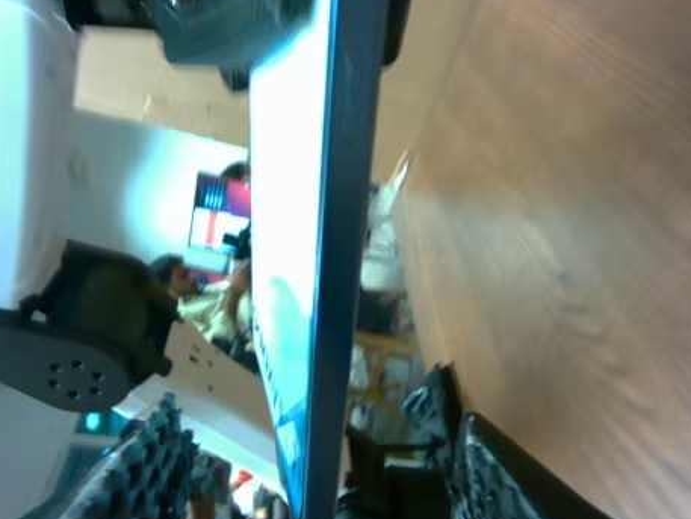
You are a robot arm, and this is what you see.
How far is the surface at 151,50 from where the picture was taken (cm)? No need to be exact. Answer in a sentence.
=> The z-distance from the camera to the surface at 151,50 is 70 cm.
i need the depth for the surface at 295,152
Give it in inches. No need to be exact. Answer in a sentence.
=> The range from the camera to the surface at 295,152 is 4 in.
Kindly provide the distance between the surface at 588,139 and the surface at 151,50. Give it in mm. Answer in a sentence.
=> Measured in 3D, the distance from the surface at 588,139 to the surface at 151,50 is 599 mm.
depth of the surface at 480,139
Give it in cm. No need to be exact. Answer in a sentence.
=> The camera sees the surface at 480,139 at a depth of 61 cm.
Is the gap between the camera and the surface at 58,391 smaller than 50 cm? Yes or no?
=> Yes.
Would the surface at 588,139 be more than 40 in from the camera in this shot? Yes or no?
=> No.
